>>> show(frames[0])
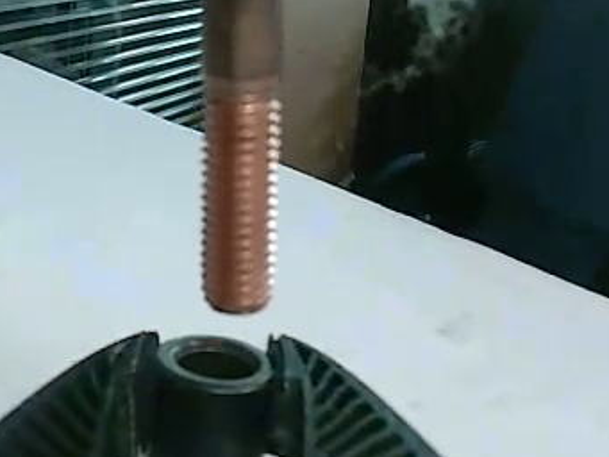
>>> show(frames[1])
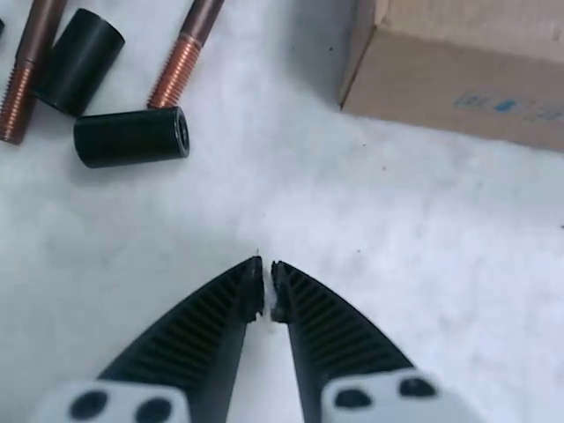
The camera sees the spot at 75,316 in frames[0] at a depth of 35.8 centimeters.
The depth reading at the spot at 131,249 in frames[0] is 41.7 centimeters.
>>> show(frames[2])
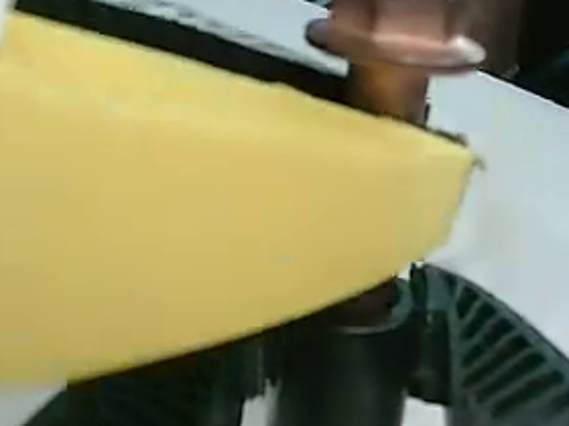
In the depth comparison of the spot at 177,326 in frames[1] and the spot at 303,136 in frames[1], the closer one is the spot at 177,326 in frames[1].
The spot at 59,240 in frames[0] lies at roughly 41.3 centimeters from the camera.
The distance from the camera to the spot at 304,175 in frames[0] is 53.7 centimeters.
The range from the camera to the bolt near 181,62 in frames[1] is 14.4 centimeters.
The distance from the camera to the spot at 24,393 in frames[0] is 31.0 centimeters.
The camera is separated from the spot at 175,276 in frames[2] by 7.3 centimeters.
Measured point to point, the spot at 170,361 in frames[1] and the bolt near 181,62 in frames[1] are 10.4 centimeters apart.
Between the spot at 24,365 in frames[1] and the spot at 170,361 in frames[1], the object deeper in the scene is the spot at 24,365 in frames[1].
